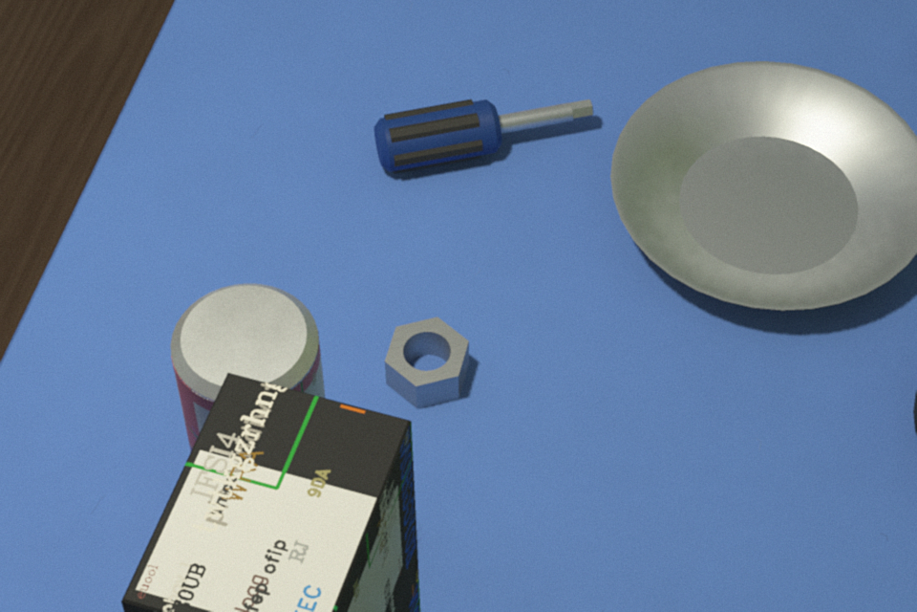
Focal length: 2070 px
Input: If you measured from the camera, would the plate seen at [769, 185] or the spot at [274, 316] be closer?
Output: The spot at [274, 316].
Input: how far the nut seen at [427, 343] from the plate seen at [769, 185]
Roughly is fine.
Output: 180 millimetres.
Input: What's the distance to the screwdriver seen at [458, 131] from the camera position? Roughly is fine.
Output: 941 millimetres.
Input: I'd like to know how much farther the spot at [320, 90] is than the spot at [792, 563] from where the camera is. Roughly is fine.
Output: 155 millimetres.
Input: How far off is the nut seen at [427, 343] from whoever took this picture? Roughly is fine.
Output: 889 millimetres.
Input: how far is the screwdriver seen at [458, 131] from the spot at [792, 563] in real life
Roughly is fine.
Output: 251 millimetres.
Input: Depth of the spot at [241, 369] from the viewer? Roughly is fine.
Output: 729 millimetres.
